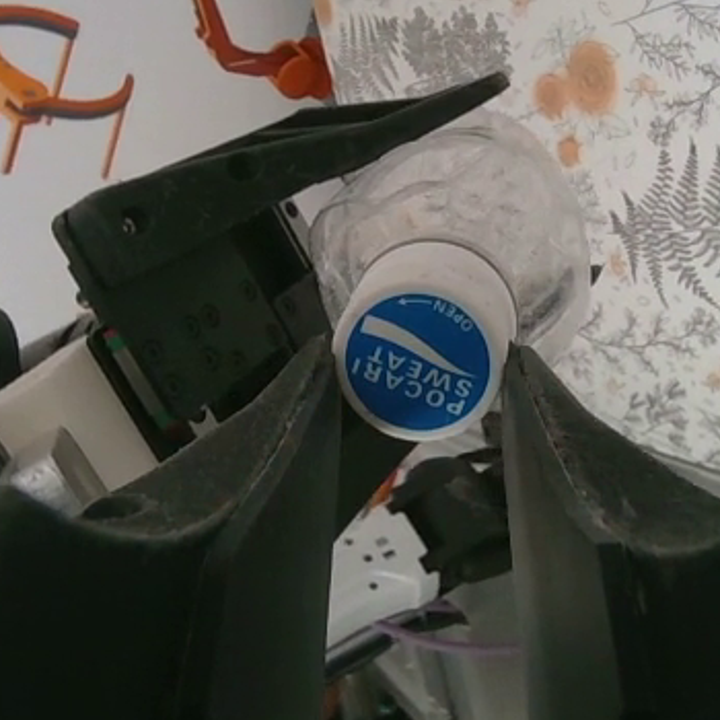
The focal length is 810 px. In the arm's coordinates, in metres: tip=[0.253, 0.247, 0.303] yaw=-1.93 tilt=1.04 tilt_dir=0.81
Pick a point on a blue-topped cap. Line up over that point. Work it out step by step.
Blue-topped cap: pixel (422, 350)
Going straight down, the gripper lands: right of the picture
Offset right in the picture ~ 0.009 m (as if seen from straight overhead; perspective puts the point's pixel left of the landing spot)
Offset up in the picture ~ 0.009 m
Picture right, in the arm's axes = (cos(yaw), sin(yaw)) = (cos(-1.93), sin(-1.93)) = (-0.352, -0.936)
Picture up, in the arm's axes = (-sin(yaw), cos(yaw)) = (0.936, -0.352)
Move = offset right * picture right + offset up * picture up = 0.009 * (-0.352, -0.936) + 0.009 * (0.936, -0.352) = (0.005, -0.012) m
Goal = tip + move = (0.253, 0.247) + (0.005, -0.012) = (0.258, 0.235) m
Distance to move = sqrt(0.005**2 + (-0.012)**2) = 0.013 m
Lined up already (within 0.02 m)? 0.013 < 0.02, so yes
